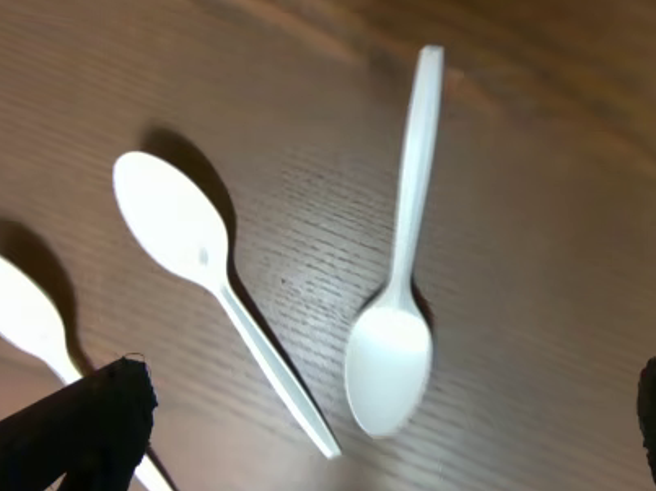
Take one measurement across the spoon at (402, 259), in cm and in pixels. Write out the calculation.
Real size ≈ 17.5 cm
Opposite edges: (377, 437), (433, 45)
Size in pixels = √((433 − 377)² + (437 − 45)²) = 396 px
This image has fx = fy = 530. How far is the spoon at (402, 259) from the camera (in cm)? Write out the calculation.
Depth = focal length × real size ÷ size in pixels = 530 × 17.5 ÷ 396 = 23.4 cm
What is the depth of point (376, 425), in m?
0.241
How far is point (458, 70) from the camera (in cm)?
21.4
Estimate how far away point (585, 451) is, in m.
0.247
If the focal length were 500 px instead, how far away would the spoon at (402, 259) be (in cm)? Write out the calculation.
Depth = focal length × real size ÷ size in pixels = 500 × 17.5 ÷ 396 = 22.1 cm
